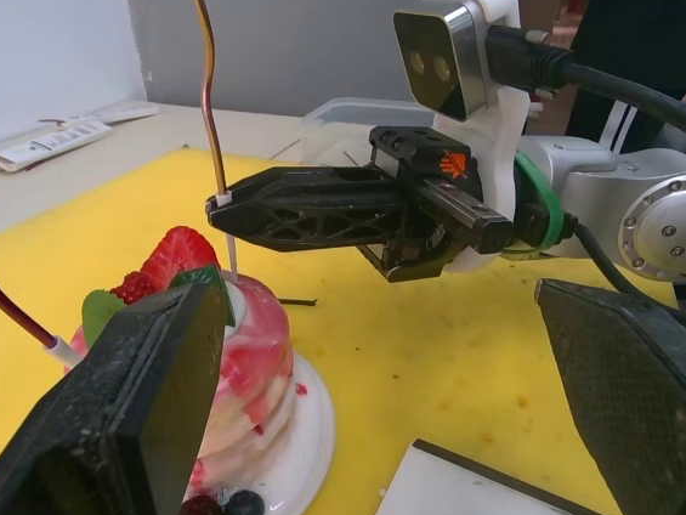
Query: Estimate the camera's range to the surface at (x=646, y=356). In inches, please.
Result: 2.6 in
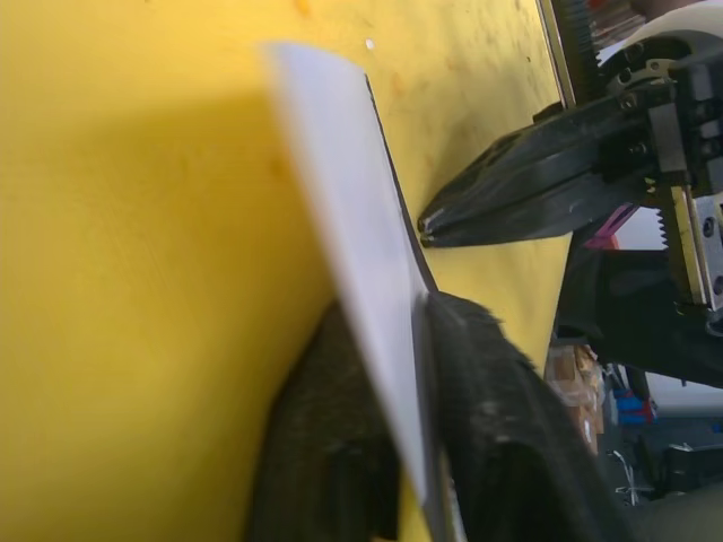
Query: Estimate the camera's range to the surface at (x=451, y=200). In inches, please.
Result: 4.7 in
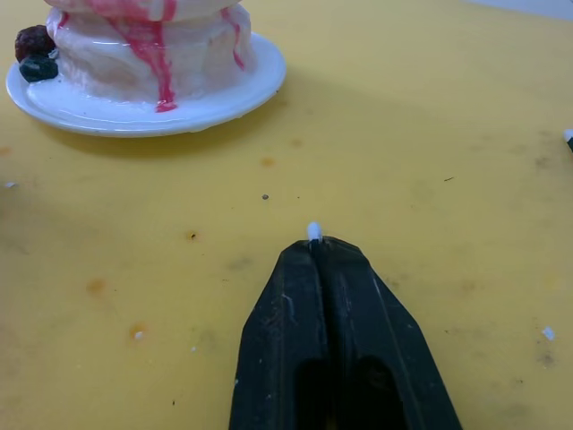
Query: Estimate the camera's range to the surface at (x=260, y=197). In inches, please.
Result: 5.1 in
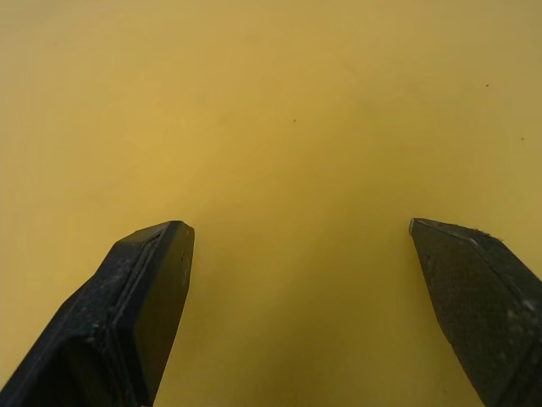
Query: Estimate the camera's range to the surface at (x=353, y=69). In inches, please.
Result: 5.8 in
